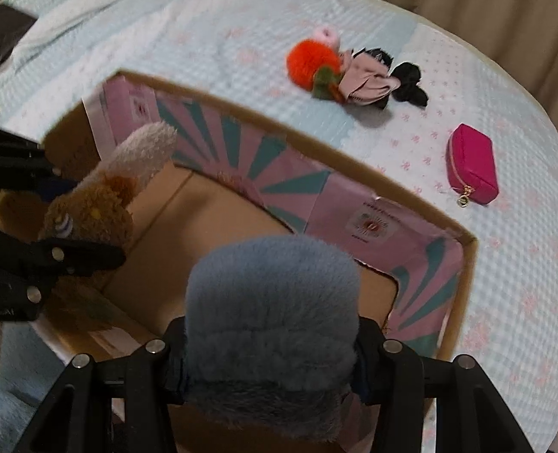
how much farther the point at (176, 283) is than the point at (238, 133)	3.3 cm
depth order the point at (358, 212) vs the point at (393, 148) - farther	the point at (393, 148)
farther one between the point at (451, 286) and the point at (490, 184)	the point at (490, 184)
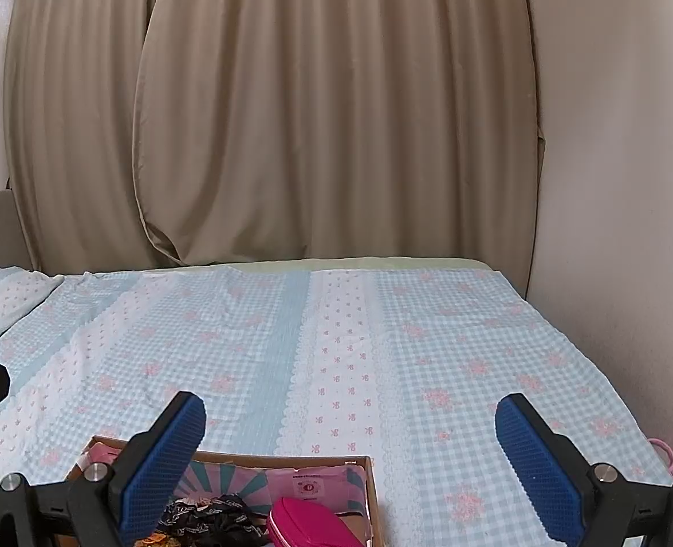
depth order the point at (102, 459) vs the point at (203, 41) - farther	the point at (203, 41)
farther one between the point at (515, 239) and the point at (345, 388)	the point at (515, 239)
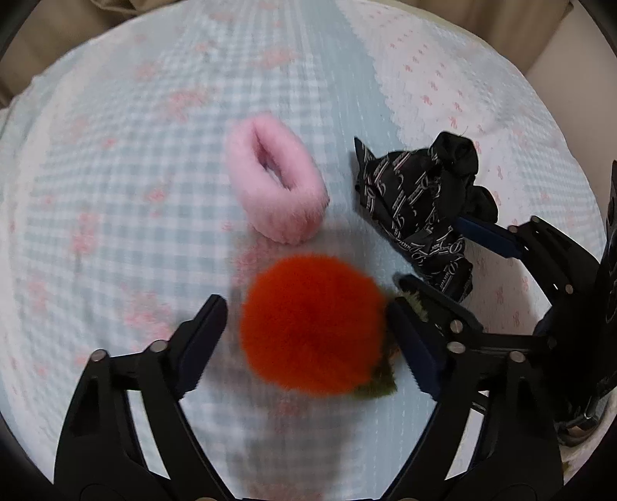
depth order the point at (201, 205) vs the point at (339, 115) - farther	the point at (339, 115)
farther one between the point at (348, 130) and the point at (220, 293)	the point at (348, 130)
